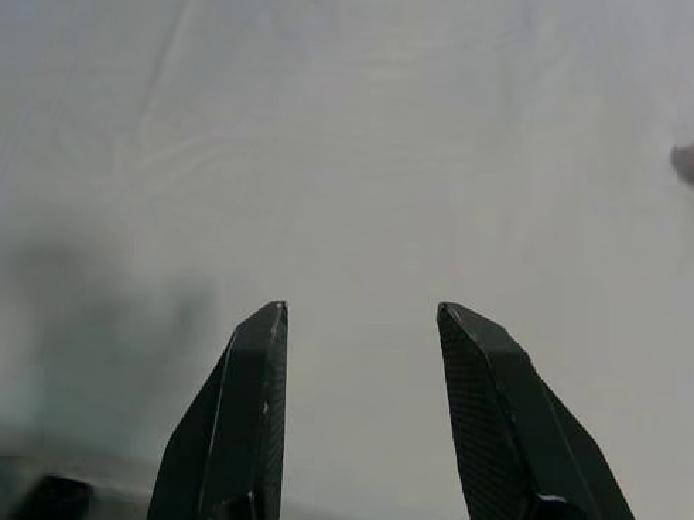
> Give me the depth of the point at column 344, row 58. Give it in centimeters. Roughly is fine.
It's 38 cm away.
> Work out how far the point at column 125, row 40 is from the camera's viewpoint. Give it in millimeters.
Around 378 mm.
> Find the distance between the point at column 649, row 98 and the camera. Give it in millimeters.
Its depth is about 388 mm.
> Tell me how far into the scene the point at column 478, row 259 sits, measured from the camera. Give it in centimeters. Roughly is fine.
I'd say 33 cm.
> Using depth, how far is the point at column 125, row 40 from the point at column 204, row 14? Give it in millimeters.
The distance is about 57 mm.
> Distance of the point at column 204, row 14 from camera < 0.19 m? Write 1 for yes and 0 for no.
0
